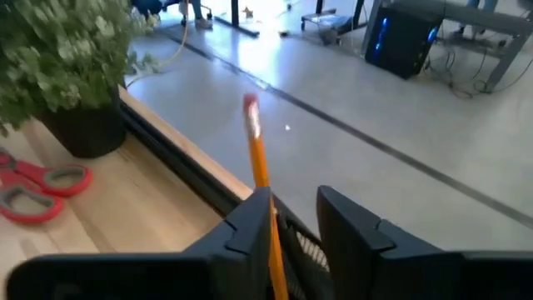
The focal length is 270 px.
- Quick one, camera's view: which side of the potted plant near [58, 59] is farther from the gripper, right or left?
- left
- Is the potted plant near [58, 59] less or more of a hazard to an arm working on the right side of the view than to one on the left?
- less
